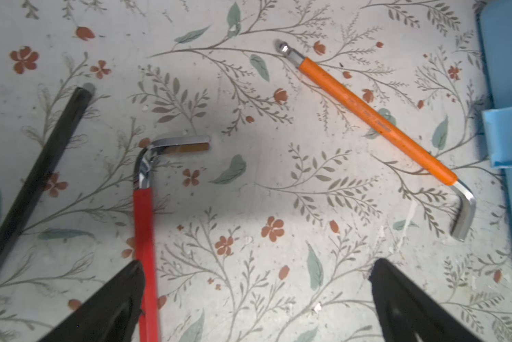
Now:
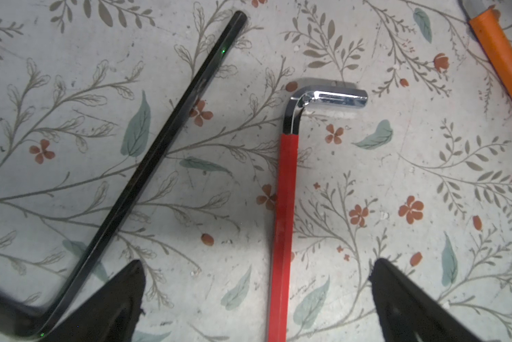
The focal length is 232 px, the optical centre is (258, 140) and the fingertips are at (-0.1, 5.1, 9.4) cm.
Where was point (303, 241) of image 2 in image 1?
[173, 282]
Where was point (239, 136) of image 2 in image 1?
[97, 198]
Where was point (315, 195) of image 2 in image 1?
[179, 236]
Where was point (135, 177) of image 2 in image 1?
out of view
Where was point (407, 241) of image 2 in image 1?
[273, 258]
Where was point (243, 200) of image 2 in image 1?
[108, 257]
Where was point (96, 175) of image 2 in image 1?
out of view
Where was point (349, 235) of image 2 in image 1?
[217, 266]
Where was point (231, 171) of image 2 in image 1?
[92, 233]
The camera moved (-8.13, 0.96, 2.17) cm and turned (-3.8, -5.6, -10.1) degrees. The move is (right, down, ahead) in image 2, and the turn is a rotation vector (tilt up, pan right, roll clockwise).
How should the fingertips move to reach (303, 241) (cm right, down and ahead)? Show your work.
Match in image 1: (173, 282)
Lens distortion: small
Corrected for the turn = (173, 282) rotated by (3.8, 5.6, 10.1) degrees = (180, 244)
Shift in x = 180 - 303 = -123 px
Pixels from centre = 180 - 258 = -78 px
Depth = (focal length * move right - pixels from centre * move ahead) / shift = (232 * (-8.13) - (-78) * 2.17) / (-123) = (-1886.16 - (-169.26)) / (-123) = -1716.9 / (-123) = 14.0 cm
Right of the camera ≈ 2.7 cm
Down from the camera ≈ 5.7 cm
Offset = (right, down, depth) - fingertips = (2.7, 5.7, 14.0) - (-0.1, 5.1, 9.4) = (2.8, 0.6, 4.6) cm
If I closed now, would that point be between the fingertips? no
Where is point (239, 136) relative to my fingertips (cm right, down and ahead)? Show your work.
Match in image 1: (97, 198)
Lens distortion: small
Corrected for the turn = (97, 198) rotated by (3.8, 5.6, 10.1) degrees = (124, 154)
Shift in x = 124 - 239 = -115 px
Pixels from centre = 124 - 258 = -134 px
Depth = (focal length * move right - pixels from centre * move ahead) / shift = (232 * (-8.13) - (-134) * 2.17) / (-115) = (-1886.16 - (-290.78)) / (-115) = -1595.38 / (-115) = 13.9 cm
Right of the camera = (x - centre x) * depth / focal length = (239 - 258) * 13.9 / 232 = -1.1 cm
Down from the camera = (y - centre y) * depth / focal length = (136 - 140) * 13.9 / 232 = -0.2 cm
Offset = (right, down, depth) - fingertips = (-1.1, -0.2, 13.9) - (-0.1, 5.1, 9.4) = (-1.0, -5.3, 4.5) cm
If I closed now, would that point be between the fingertips? no
